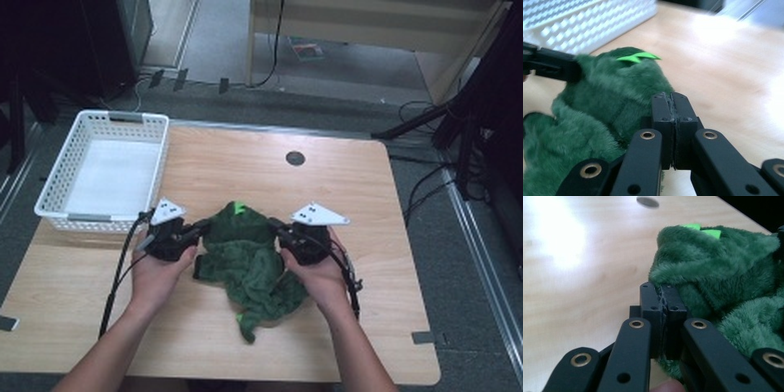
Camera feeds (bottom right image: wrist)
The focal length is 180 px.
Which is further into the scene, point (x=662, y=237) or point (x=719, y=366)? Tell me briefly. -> I think point (x=662, y=237).
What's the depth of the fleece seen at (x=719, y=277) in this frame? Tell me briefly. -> About 13.2 cm.
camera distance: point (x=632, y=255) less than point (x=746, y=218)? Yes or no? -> Yes.
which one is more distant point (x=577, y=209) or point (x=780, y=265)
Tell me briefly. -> Point (x=577, y=209) is farther.
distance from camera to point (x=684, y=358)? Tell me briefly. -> Roughly 8.1 cm.
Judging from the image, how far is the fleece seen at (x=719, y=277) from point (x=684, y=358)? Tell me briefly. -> Roughly 7.3 cm.
